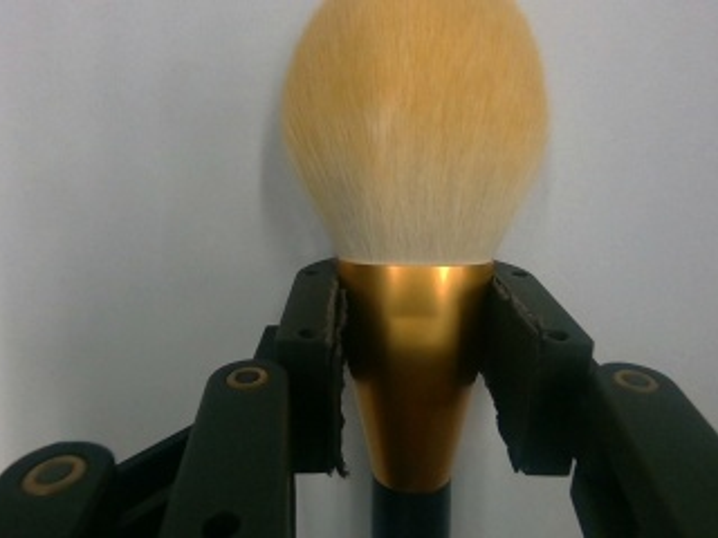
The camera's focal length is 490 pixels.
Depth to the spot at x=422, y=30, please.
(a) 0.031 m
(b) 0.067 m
(b)
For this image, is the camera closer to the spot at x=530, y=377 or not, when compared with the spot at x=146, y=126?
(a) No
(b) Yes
(b)
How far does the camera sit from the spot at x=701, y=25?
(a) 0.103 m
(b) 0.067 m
(a)
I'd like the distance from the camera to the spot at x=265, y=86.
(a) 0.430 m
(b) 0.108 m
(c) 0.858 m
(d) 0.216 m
(b)
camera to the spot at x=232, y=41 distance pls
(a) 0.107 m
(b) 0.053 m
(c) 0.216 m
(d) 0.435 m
(a)
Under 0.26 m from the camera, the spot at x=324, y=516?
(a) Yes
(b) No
(a)
